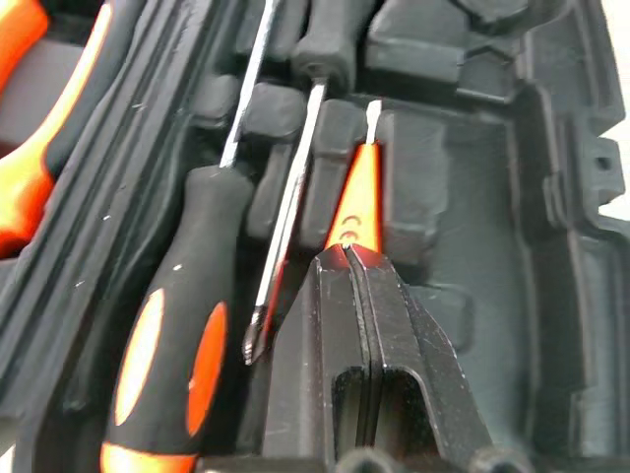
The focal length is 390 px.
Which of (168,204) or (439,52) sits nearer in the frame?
(168,204)

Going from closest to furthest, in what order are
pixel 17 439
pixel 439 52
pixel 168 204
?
pixel 17 439 < pixel 168 204 < pixel 439 52

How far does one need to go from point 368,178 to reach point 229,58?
0.208 feet

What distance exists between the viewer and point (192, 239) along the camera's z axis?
100 millimetres

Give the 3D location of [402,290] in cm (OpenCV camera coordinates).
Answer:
(1.6, 0.9, 7.2)

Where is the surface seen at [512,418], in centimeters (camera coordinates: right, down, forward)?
(5.4, 4.9, 10.6)

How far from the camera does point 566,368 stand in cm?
10.1

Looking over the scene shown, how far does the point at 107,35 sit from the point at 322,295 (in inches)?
4.38

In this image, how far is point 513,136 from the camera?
0.14 metres

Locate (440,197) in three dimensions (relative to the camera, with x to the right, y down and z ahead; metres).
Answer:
(0.035, -0.012, 0.109)

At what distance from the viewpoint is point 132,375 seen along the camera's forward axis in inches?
3.39

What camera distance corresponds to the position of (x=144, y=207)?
10.3 cm

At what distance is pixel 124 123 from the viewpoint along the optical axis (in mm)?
107

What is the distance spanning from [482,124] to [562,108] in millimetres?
24

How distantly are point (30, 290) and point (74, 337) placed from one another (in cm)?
1.6

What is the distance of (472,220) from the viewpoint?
126mm

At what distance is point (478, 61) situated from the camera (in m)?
0.14

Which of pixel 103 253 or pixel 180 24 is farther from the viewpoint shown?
pixel 180 24

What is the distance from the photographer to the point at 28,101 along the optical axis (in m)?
0.11

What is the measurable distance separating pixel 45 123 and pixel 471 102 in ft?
0.44

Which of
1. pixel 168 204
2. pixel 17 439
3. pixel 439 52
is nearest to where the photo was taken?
pixel 17 439

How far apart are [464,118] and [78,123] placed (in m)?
0.12

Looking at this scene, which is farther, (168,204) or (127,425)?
(168,204)
